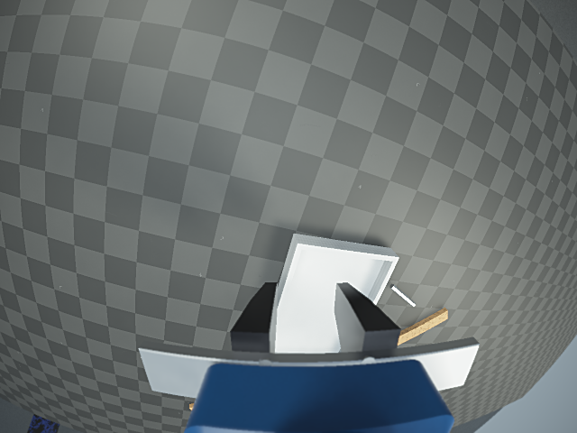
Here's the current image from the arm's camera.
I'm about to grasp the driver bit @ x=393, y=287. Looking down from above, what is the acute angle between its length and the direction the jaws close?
42 degrees
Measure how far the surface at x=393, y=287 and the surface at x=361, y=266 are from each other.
0.04 metres
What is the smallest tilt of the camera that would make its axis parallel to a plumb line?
26 degrees
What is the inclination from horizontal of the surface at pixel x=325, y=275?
0 degrees
